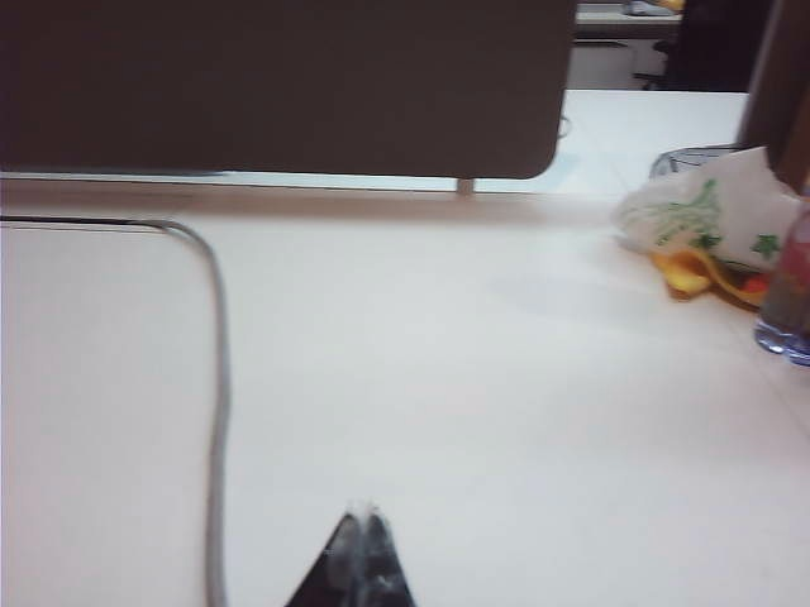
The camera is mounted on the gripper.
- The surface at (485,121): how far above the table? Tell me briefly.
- Relative to the table, the height of the surface at (485,121) is 3.5 inches.
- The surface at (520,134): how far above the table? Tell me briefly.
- Measured up from the table, the surface at (520,134) is at 3.0 inches.
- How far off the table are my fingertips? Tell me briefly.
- To bring its tips level with the table, the hand must descend 6.0 inches.
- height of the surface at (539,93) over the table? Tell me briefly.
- The surface at (539,93) is 4.8 inches above the table.
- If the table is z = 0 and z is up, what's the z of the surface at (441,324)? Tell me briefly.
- The surface at (441,324) is 0.0 inches above the table.
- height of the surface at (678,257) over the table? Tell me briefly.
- Measured up from the table, the surface at (678,257) is at 0.6 inches.
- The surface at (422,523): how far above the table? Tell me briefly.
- The surface at (422,523) is 0.0 inches above the table.
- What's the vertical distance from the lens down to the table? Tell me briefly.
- The camera is 9.1 inches above the table.
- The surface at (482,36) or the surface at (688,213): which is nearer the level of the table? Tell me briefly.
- Of the surface at (482,36) and the surface at (688,213), the surface at (688,213) is lower.
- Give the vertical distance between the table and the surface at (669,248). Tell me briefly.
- Measured up from the table, the surface at (669,248) is at 0.8 inches.
